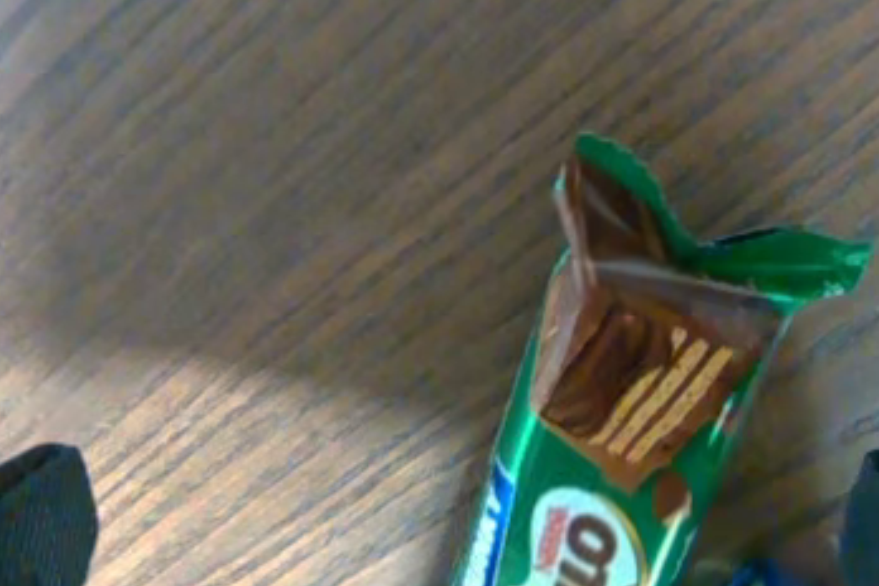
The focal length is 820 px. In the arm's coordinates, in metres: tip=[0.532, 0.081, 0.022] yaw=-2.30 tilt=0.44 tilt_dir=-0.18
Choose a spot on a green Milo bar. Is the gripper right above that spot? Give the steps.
Green Milo bar: pixel (620, 415)
Where the gripper would land: (481, 442)
Offset right in the image ≈ 0.019 m
Offset up in the image ≈ 0.007 m
Image right, in the arm's axes = (cos(yaw), sin(yaw)) = (cos(-2.30), sin(-2.30)) = (-0.666, -0.746)
Image up, in the arm's axes = (-sin(yaw), cos(yaw)) = (0.746, -0.666)
Move = offset right × image right + offset up × image up = 0.019 × (-0.666, -0.746) + 0.007 × (0.746, -0.666) = (-0.007, -0.019) m
Goal = tip + move = (0.532, 0.081) + (-0.007, -0.019) = (0.525, 0.062) m
Distance to move = √((-0.007)² + (-0.019)²) = 0.02025 m
Lined up (within 0.02 m)? 0.02025 ≥ 0.02, so no
